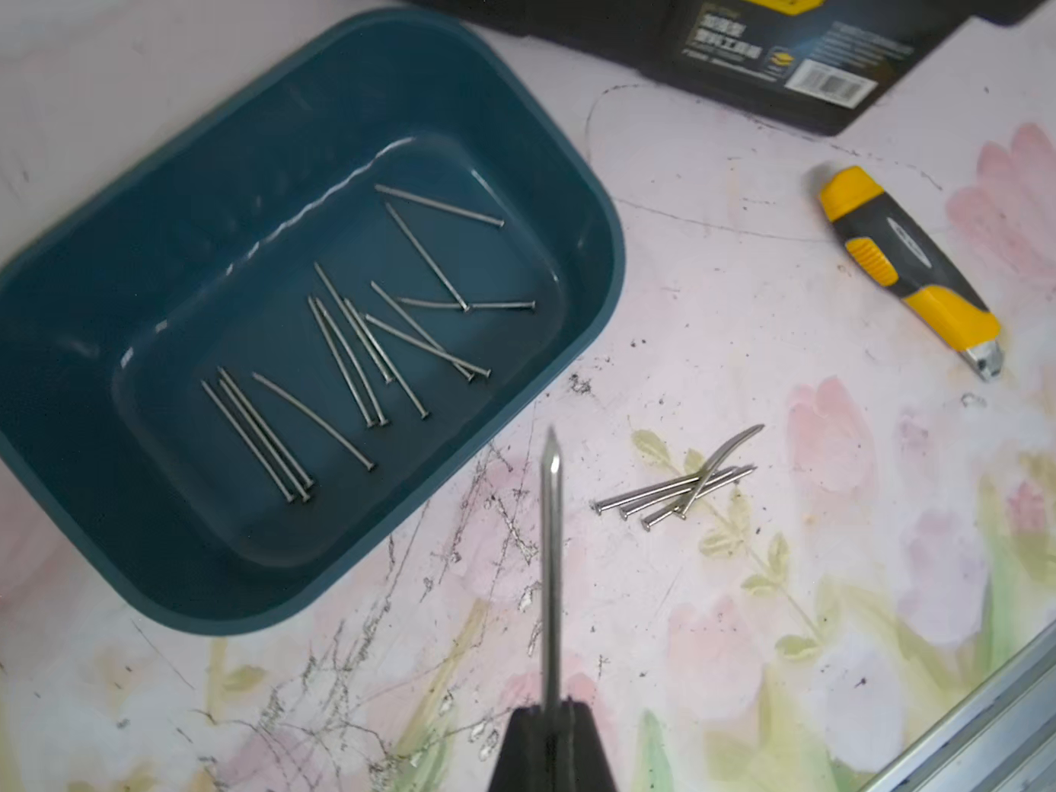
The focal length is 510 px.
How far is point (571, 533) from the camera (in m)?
0.28
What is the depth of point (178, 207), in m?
0.22
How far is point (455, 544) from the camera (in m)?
0.27
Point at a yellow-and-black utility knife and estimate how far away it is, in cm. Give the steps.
Pixel: (884, 239)
Opposite edges: (827, 182), (1002, 362)
Size in pixels = √((1002 − 827)² + (362 − 182)²) = 251 px
Physical size ≈ 15.5 cm
Depth = focal length × physical size / size in pixels = 510 × 15.5 / 251 = 31.5 cm
